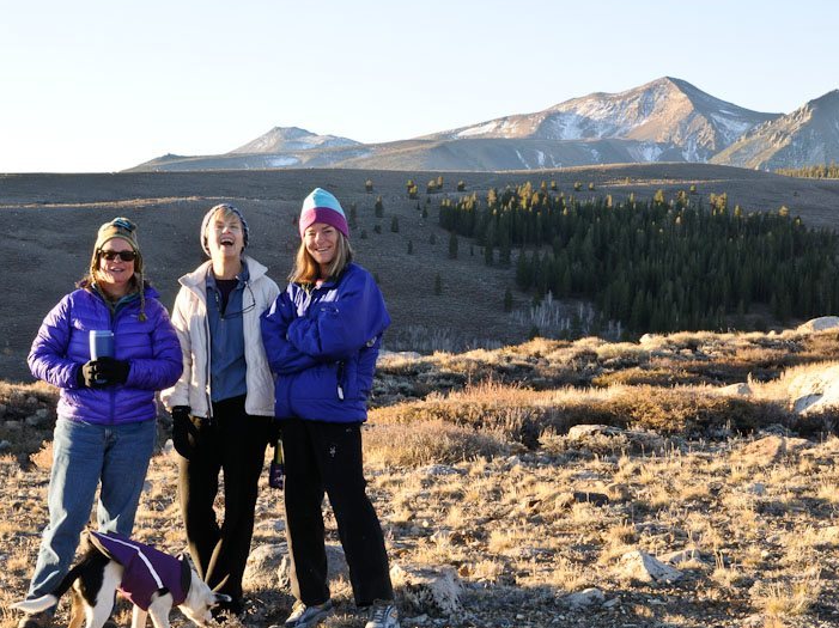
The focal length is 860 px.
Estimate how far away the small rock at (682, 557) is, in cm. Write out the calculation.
Edges: (660, 559), (711, 554)
True span ≈ 36.6 cm
Span in the image = √((711 - 660)² + (559 - 554)²) = 51 px
Distance from the camera = focal length × true span / span in the image = 860 × 36.6 / 51 = 617.2 cm
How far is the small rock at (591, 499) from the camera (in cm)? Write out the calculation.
Edges: (572, 495), (610, 501)
True span ≈ 35.7 cm
Span in the image = √((610 - 572)² + (501 - 495)²) = 38 px
Distance from the camera = focal length × true span / span in the image = 860 × 35.7 / 38 = 807.9 cm
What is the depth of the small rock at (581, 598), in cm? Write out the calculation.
Edges: (563, 604), (603, 593)
True span ≈ 25.7 cm
Span in the image = √((603 - 563)² + (604 - 593)²) = 41 px
Distance from the camera = focal length × true span / span in the image = 860 × 25.7 / 41 = 539.1 cm
